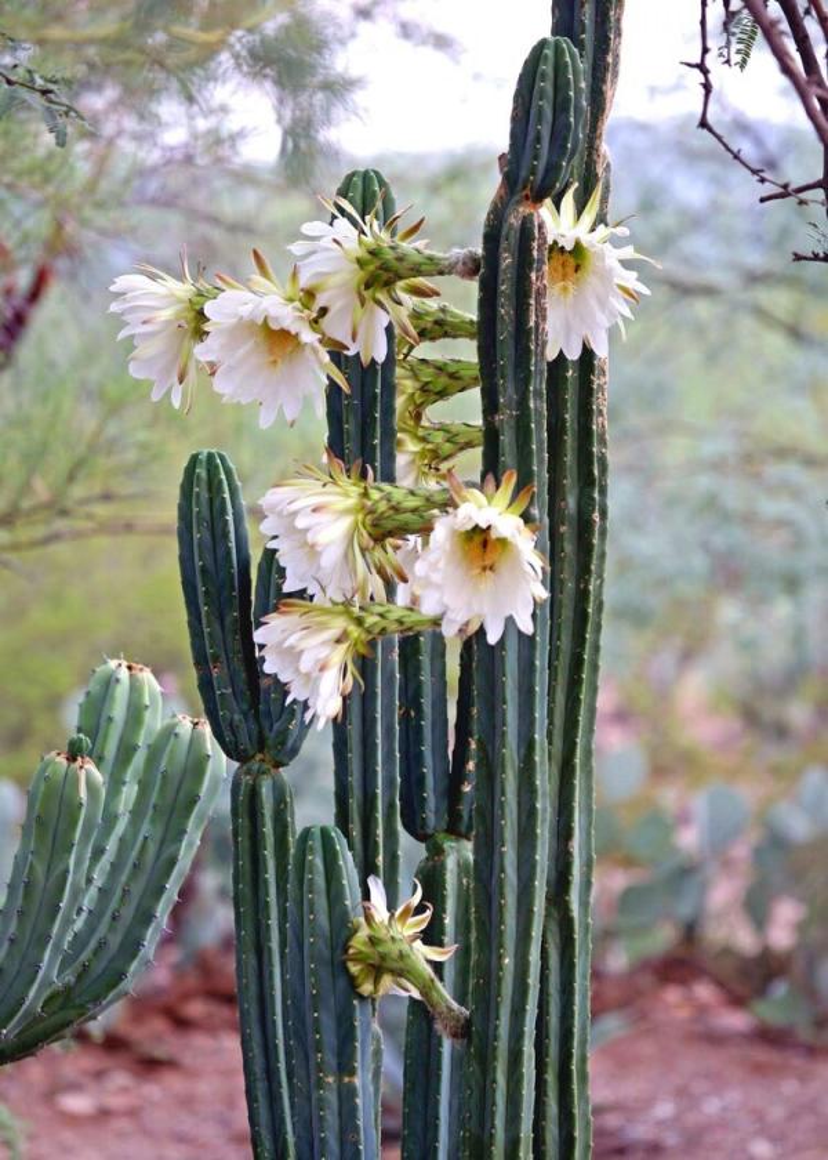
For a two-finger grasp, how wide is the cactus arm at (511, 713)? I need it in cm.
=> 7 cm
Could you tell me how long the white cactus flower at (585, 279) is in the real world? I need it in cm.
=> 19 cm
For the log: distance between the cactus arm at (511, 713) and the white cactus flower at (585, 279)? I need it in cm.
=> 50 cm
